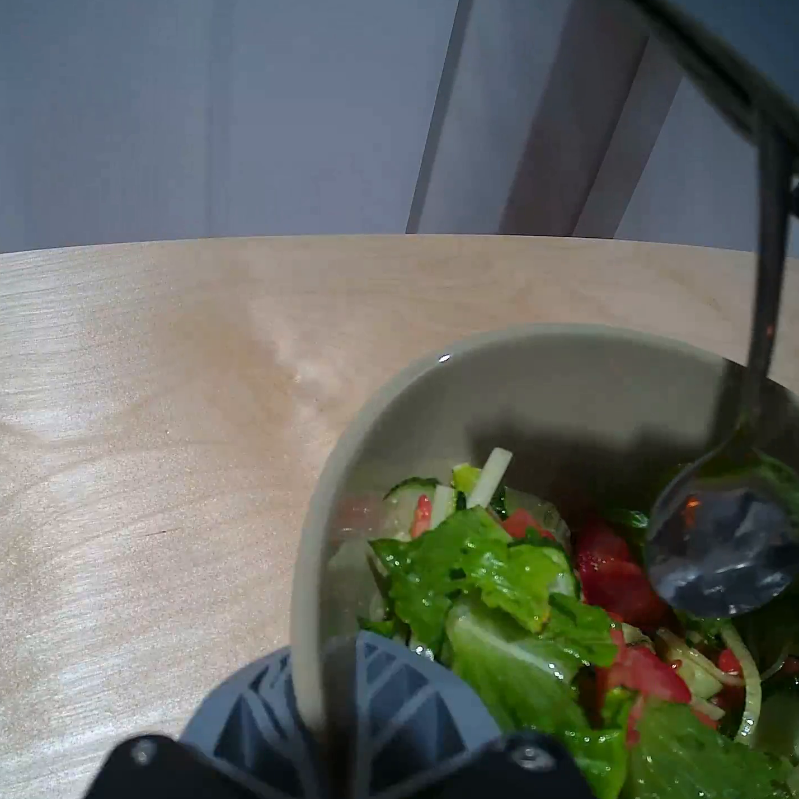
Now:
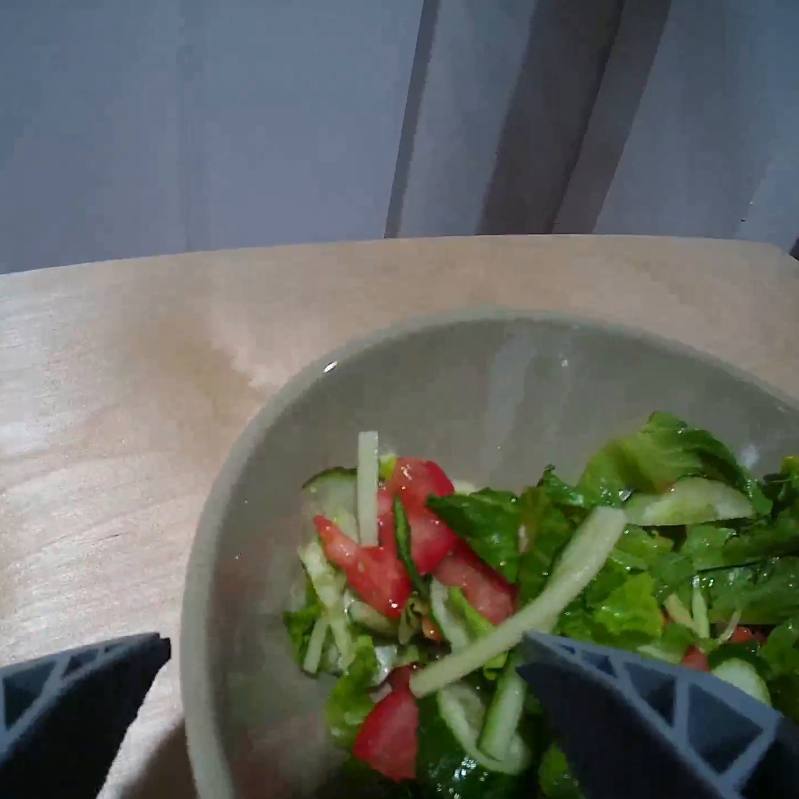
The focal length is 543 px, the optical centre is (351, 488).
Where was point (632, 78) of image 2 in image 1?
[662, 83]
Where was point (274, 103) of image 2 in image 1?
[303, 89]
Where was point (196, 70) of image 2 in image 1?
[225, 51]
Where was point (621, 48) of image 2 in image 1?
[652, 53]
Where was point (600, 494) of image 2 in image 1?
moved
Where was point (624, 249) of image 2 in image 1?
[660, 259]
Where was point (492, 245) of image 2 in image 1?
[530, 247]
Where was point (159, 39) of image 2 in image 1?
[189, 18]
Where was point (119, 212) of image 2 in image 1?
[140, 191]
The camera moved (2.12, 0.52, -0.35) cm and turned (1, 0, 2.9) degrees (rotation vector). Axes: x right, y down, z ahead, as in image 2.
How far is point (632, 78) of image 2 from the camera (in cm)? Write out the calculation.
Same point in image 1: (662, 83)
Lens distortion: too large to triangulate
Depth by eye ≈ 142.5 cm
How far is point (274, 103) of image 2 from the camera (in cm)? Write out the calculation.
Same point in image 1: (303, 89)
Lens distortion: too large to triangulate
Depth by eye ≈ 113.5 cm
